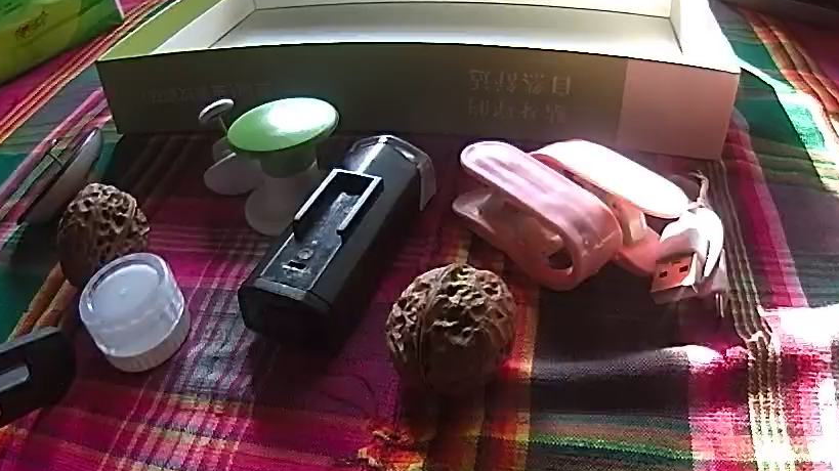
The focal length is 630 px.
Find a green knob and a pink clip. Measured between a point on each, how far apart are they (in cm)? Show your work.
Green knob: pixel (284, 129), depth ≈ 16.6 cm
Pink clip: pixel (556, 231), depth ≈ 15.1 cm
Gap in the image plane ≈ 8.1 cm
Depth gap = 16.6 - 15.1 = 1.5 cm
Total distance = √(gap in the image plane² + depth gap²) = √(8.1² + 1.5²) = 8.2 cm
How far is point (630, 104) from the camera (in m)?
0.197
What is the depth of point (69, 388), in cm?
14.0
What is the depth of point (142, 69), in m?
0.203
